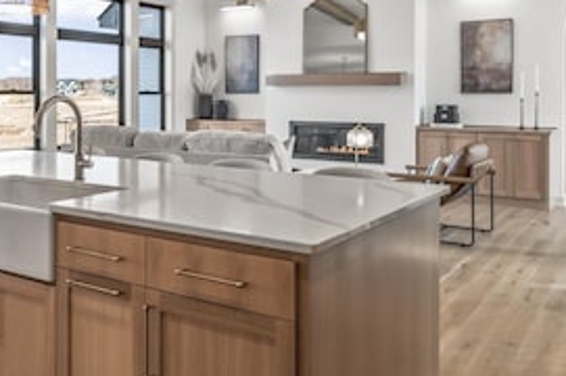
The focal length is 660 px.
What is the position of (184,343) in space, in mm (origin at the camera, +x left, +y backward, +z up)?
(293, -2004, -444)

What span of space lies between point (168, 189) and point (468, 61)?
19.8 ft

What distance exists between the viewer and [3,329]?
2472mm

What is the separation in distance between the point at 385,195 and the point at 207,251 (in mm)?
829

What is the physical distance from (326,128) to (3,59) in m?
3.93

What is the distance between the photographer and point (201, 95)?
358 inches

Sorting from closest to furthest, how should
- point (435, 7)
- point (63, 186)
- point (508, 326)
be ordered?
point (63, 186)
point (508, 326)
point (435, 7)

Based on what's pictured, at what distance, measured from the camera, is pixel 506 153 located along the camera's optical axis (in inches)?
289

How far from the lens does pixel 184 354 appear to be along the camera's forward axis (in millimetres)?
2008

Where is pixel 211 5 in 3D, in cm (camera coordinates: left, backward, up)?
(101, -906, 258)

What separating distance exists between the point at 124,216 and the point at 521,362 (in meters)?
2.11

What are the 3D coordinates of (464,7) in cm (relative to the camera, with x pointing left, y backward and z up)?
(-211, -779, 214)

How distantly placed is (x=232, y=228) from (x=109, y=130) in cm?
425

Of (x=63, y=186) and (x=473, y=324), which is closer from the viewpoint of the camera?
(x=63, y=186)

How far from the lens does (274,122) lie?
867 centimetres

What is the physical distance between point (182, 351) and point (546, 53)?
6.52 meters

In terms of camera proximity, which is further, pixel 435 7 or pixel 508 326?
pixel 435 7

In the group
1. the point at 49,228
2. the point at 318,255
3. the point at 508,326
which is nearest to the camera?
the point at 318,255

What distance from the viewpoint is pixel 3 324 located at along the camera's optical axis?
247cm

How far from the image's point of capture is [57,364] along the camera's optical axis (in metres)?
2.31

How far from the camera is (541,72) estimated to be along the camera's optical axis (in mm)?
7436

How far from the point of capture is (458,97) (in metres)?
7.97

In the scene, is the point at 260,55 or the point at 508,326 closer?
the point at 508,326
